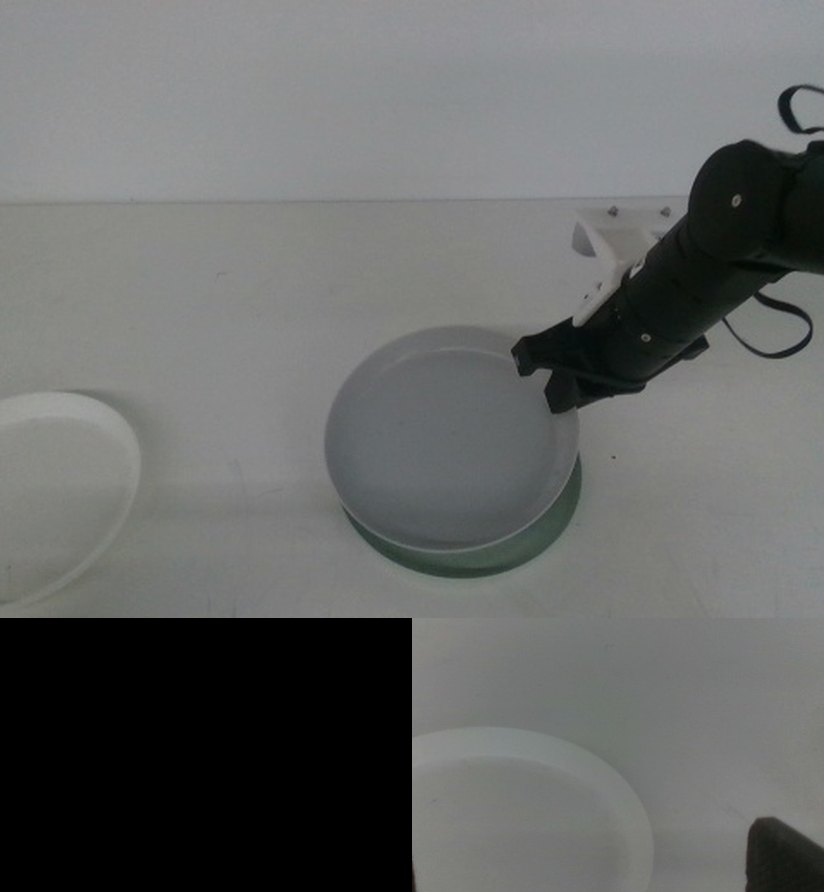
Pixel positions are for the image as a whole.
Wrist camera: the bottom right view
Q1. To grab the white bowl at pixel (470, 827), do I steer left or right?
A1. left

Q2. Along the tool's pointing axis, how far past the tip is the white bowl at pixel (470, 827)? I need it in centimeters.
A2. 18.6 cm

